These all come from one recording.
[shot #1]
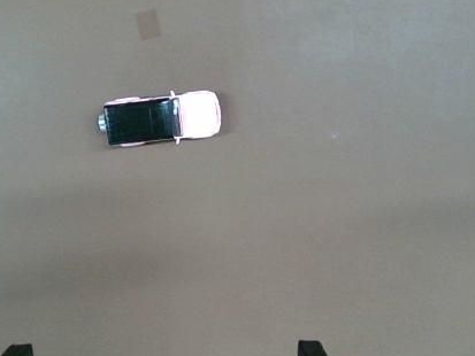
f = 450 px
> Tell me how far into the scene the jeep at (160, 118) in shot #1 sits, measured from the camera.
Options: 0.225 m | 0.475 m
0.475 m
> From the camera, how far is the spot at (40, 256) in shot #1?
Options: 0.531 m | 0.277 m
0.531 m
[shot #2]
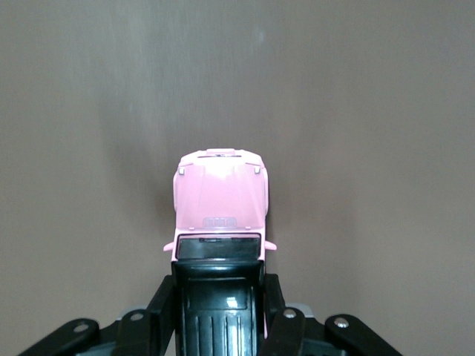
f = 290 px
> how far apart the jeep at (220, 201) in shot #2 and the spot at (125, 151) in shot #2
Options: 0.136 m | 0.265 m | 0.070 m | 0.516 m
0.070 m
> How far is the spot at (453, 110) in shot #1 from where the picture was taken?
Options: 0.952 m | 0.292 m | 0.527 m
0.527 m
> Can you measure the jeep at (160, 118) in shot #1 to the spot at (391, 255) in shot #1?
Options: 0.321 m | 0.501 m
0.321 m
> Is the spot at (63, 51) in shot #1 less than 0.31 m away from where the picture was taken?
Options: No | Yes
No
